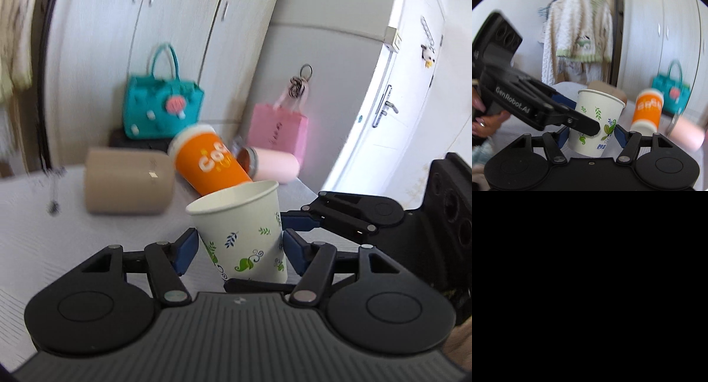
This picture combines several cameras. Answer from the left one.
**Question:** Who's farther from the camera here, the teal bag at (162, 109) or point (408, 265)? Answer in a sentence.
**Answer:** The teal bag at (162, 109) is farther.

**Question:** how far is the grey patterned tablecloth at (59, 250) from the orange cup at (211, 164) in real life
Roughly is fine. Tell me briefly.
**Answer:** About 217 millimetres.

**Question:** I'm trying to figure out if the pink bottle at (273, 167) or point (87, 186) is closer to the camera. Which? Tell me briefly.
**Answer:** Point (87, 186), it seems.

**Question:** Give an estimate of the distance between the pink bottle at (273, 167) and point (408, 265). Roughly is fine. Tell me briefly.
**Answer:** Straight line: 289 millimetres.

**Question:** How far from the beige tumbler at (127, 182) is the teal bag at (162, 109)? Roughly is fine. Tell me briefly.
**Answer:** Roughly 608 millimetres.

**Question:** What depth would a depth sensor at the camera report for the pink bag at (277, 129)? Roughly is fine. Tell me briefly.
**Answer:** Close to 1020 millimetres.

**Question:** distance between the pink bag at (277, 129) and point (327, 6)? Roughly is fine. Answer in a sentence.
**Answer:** It comes to 696 millimetres.

